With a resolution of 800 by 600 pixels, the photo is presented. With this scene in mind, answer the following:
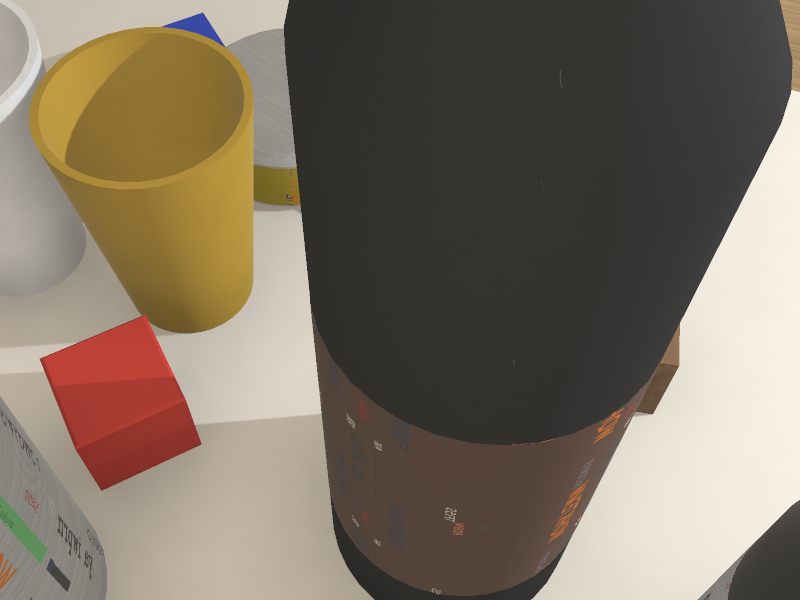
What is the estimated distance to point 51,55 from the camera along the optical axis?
0.490 metres

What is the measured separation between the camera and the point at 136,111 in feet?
1.215

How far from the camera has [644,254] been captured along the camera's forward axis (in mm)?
156

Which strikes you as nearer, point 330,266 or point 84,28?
point 330,266

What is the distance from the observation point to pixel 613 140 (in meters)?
0.140

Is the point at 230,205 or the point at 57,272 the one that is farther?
the point at 57,272

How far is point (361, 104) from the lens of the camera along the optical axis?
0.149m

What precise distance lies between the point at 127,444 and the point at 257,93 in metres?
0.168

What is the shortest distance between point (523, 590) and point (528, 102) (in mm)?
225

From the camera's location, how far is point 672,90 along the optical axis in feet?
0.455

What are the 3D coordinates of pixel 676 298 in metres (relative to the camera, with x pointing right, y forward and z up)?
(0.051, 0.181, 0.000)

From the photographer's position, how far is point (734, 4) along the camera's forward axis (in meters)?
0.139

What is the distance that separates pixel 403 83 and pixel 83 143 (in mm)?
247

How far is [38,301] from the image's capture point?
1.348ft

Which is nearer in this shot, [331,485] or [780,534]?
[780,534]

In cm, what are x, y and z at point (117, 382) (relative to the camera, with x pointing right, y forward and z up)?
(-10.0, 34.6, -2.9)

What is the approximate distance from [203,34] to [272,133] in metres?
0.089

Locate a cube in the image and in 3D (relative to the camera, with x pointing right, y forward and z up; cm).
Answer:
(121, 402), at (-9.8, 34.2, -3.6)
